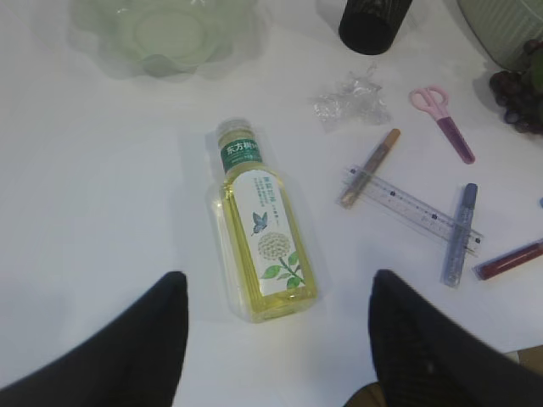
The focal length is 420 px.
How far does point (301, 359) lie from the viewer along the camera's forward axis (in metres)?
0.38

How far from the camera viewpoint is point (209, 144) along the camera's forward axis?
477mm

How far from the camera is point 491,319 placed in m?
0.42

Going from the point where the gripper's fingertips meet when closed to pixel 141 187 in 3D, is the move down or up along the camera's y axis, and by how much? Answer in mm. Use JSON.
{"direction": "up", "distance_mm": 33}

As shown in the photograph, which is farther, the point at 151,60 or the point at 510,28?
the point at 510,28

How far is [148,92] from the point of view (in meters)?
0.50

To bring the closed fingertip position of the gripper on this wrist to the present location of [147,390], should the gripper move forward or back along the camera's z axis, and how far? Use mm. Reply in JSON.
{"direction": "back", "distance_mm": 35}

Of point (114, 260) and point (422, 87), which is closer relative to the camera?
point (114, 260)

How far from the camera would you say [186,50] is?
0.54 metres

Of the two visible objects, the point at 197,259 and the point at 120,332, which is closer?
the point at 120,332

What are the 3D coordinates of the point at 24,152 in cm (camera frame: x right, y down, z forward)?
(-26.0, -3.9, 44.2)

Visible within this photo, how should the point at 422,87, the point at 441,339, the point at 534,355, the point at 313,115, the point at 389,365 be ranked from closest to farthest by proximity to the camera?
the point at 441,339
the point at 389,365
the point at 534,355
the point at 313,115
the point at 422,87

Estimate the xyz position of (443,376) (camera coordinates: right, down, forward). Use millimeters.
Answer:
(30, 33, 73)

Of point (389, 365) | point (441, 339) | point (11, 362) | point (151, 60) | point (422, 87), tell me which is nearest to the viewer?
point (441, 339)

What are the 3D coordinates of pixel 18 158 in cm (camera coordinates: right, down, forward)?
(-26.4, -3.2, 43.7)

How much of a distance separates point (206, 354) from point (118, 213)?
0.16 metres

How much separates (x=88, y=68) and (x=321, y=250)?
0.35 m

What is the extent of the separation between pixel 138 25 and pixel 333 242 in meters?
0.38

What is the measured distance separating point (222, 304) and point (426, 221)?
0.24 m

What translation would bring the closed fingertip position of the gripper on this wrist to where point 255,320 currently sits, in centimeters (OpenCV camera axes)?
(-1.7, 8.7, 25.6)

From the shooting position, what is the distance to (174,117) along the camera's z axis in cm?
49.0

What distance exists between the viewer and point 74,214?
0.42 m

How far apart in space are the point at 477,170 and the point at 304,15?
0.32 metres

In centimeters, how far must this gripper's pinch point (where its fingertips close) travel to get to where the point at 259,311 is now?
23.2

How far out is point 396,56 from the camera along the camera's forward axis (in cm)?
59.1

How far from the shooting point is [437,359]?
0.08m

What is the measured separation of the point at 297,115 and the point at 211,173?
0.441 ft
